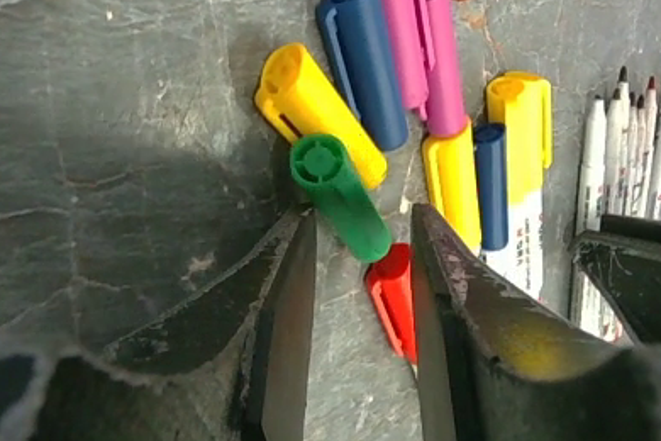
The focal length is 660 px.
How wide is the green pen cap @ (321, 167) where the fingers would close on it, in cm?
Around 1.1 centimetres across.
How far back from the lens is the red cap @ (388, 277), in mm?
169 millimetres or so.
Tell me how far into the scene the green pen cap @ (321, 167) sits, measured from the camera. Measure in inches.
Its depth is about 5.4 inches.
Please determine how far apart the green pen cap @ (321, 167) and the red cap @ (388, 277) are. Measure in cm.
It's about 4.6 centimetres.
